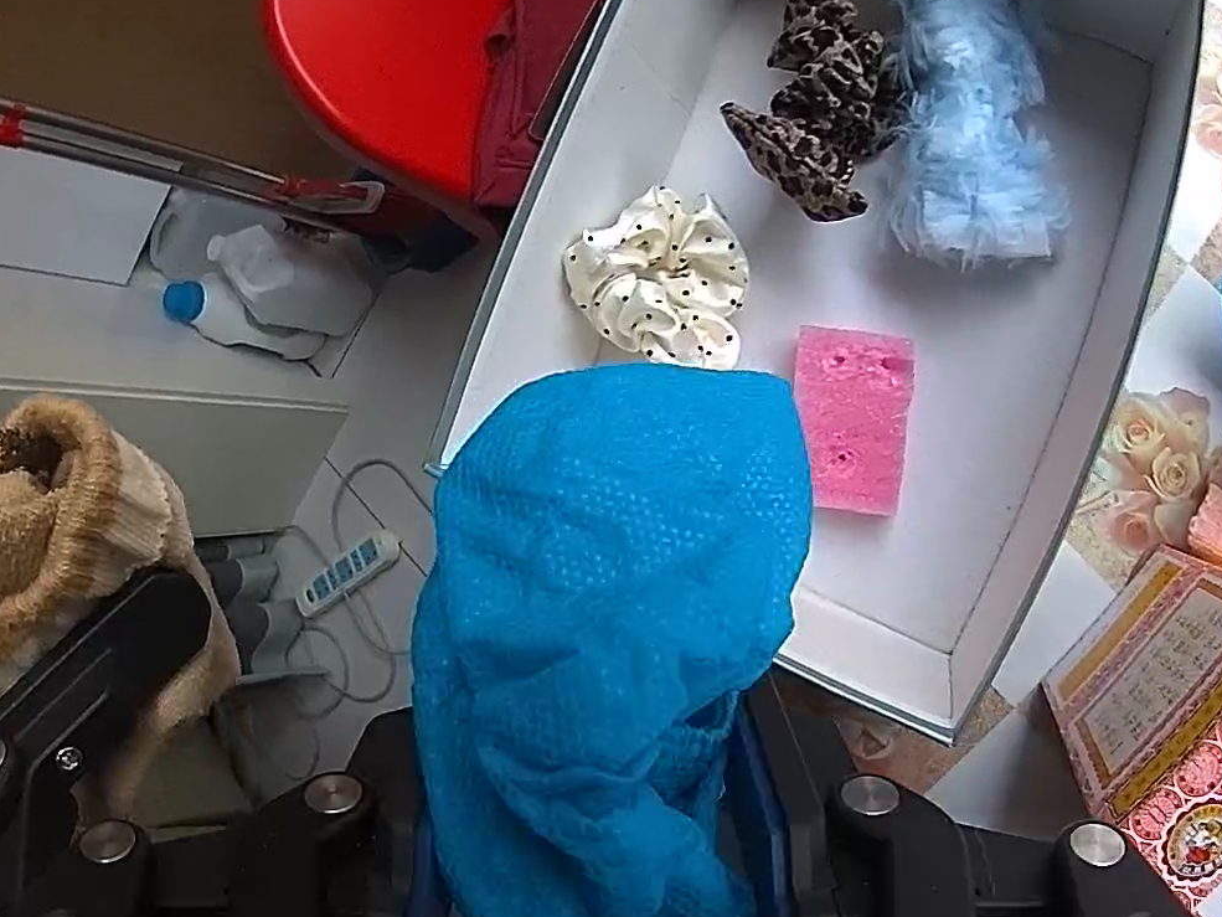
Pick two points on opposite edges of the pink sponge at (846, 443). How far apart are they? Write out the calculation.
Real size ≈ 7.1 cm
Edge pixels: (840, 513), (857, 330)
Size in the image = √((857 − 840)² + (513 − 330)²) = 184 px
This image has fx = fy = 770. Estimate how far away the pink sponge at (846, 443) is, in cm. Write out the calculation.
Distance = focal length × real size / size in the image = 770 × 7.1 / 184 = 29.7 cm
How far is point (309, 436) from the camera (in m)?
1.125
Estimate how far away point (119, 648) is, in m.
0.104
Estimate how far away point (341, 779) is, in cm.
7.9
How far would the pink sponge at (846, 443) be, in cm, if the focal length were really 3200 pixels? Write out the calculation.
Distance = focal length × real size / size in the image = 3200 × 7.1 / 184 = 123.5 cm
